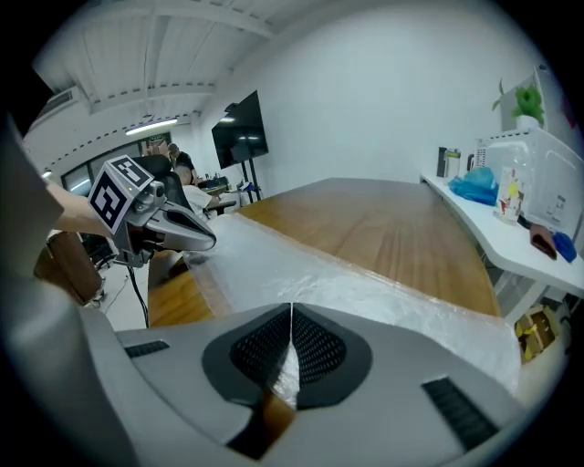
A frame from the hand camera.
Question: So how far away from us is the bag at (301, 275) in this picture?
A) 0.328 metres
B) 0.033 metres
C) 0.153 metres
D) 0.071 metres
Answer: C) 0.153 metres

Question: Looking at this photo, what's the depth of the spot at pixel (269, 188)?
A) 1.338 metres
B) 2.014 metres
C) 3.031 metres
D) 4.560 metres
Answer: B) 2.014 metres

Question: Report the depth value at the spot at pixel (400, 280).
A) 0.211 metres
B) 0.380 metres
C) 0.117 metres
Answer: C) 0.117 metres

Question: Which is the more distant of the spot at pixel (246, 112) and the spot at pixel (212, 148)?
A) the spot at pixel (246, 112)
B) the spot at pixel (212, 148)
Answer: B) the spot at pixel (212, 148)

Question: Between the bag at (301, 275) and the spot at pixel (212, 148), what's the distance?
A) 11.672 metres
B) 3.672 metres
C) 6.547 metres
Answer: B) 3.672 metres

